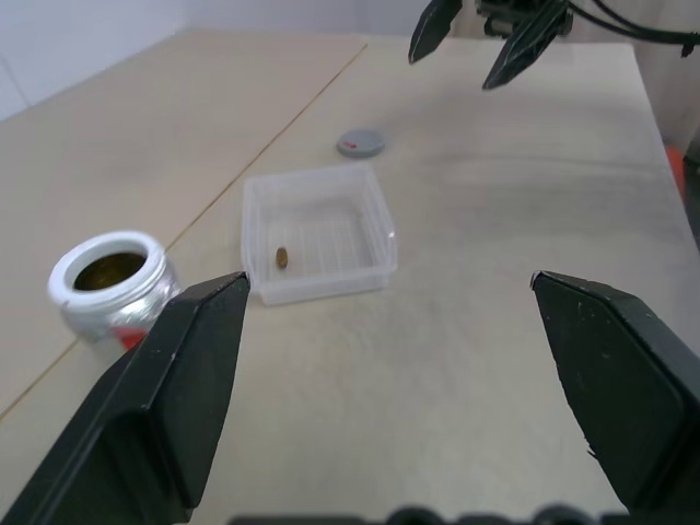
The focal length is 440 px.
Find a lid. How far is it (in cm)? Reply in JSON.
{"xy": [361, 144], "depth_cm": 45.3}
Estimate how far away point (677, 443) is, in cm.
6.1
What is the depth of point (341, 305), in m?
0.298
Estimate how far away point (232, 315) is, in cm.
9.0
